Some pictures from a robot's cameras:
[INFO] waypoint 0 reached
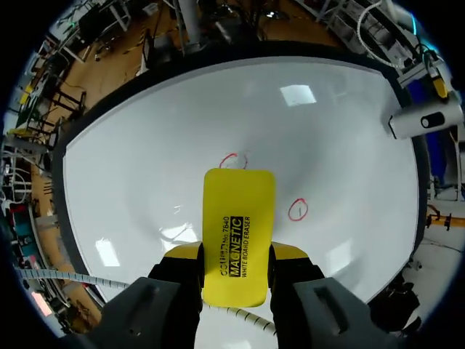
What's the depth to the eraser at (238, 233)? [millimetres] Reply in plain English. Roughly 91 mm from the viewpoint.
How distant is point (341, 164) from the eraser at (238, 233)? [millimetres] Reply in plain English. They're about 189 mm apart.
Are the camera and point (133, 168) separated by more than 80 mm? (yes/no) Yes.
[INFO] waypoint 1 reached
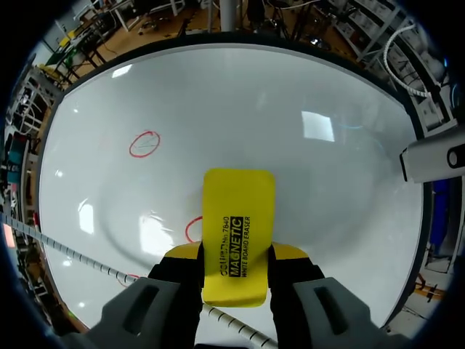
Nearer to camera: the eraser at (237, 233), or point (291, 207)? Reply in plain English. The eraser at (237, 233) is closer to the camera.
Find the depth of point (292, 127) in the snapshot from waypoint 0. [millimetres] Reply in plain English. That's 188 mm.
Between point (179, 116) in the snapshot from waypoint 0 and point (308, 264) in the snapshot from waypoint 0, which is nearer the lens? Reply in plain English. Point (308, 264) in the snapshot from waypoint 0 is in front.
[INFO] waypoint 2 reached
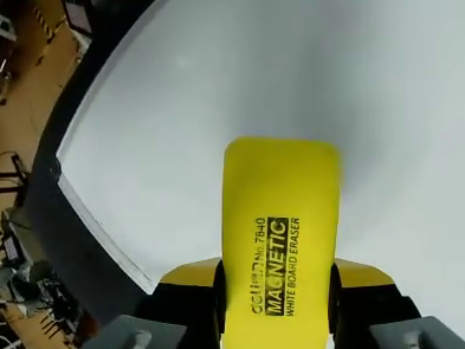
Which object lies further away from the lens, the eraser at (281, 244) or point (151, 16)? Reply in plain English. Point (151, 16) is farther.
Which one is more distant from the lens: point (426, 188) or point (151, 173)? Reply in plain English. Looks like point (151, 173).
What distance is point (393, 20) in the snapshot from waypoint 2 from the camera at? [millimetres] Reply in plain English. The camera is 142 mm from point (393, 20) in the snapshot from waypoint 2.
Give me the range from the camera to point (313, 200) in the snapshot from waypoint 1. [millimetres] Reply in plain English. Approximately 127 mm.
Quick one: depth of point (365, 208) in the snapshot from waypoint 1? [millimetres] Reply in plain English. About 126 mm.
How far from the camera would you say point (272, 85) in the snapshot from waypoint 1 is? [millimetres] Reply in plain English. Approximately 143 mm.
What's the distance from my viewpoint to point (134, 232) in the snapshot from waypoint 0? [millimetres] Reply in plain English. Somewhere near 178 mm.
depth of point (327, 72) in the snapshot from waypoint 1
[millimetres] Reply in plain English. It's about 150 mm away.
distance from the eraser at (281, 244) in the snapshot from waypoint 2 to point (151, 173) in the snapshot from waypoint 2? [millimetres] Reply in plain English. I'd say 142 mm.
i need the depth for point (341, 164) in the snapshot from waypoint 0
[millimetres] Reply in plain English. 187 mm.
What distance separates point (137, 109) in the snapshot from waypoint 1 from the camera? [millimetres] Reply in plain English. The depth is 138 mm.
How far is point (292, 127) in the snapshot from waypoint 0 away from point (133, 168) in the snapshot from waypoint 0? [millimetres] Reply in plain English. Best guess: 228 mm.
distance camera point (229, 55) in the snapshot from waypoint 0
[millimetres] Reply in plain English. It's 193 mm away.
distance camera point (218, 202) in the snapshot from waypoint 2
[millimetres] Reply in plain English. I'd estimate 188 mm.
